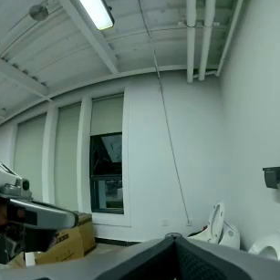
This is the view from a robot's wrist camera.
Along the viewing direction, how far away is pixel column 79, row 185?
227cm

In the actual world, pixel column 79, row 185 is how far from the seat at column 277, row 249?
258cm

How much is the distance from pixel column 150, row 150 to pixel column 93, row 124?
131cm

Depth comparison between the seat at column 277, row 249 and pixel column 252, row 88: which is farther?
Pixel column 252, row 88

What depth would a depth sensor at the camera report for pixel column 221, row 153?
167cm

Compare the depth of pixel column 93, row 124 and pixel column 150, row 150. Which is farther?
Pixel column 93, row 124

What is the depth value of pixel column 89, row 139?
265cm

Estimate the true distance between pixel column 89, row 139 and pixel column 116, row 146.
57cm

